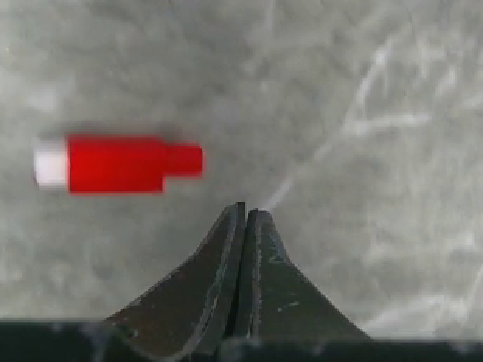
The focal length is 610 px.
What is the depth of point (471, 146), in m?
0.197
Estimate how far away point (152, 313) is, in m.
0.082
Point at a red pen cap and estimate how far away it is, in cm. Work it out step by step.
Position in the image: (70, 162)
Edge pixels: (34, 164), (202, 164)
Span in pixels = 202 - 34 = 168 px
Real span: about 4.2 cm
Depth = focal length * real span / span in pixels = 610 * 4.2 / 168 = 15.2 cm
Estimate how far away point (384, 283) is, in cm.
20.3
